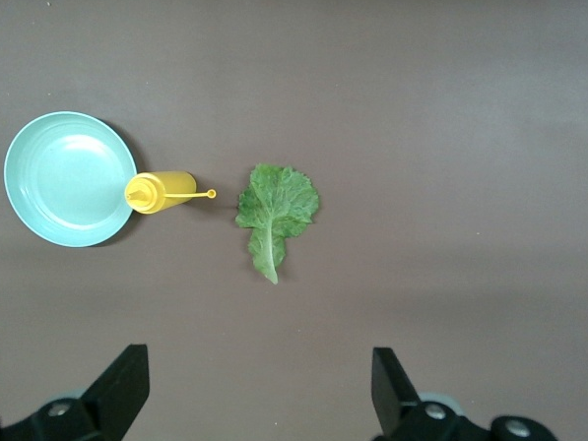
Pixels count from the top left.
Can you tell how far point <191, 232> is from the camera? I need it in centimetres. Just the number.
58.8
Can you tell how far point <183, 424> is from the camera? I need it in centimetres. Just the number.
63.9
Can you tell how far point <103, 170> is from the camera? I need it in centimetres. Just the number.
56.8
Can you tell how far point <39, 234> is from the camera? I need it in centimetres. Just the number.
56.5
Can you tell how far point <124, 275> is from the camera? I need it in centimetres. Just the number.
60.0
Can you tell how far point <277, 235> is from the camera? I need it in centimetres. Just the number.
57.6
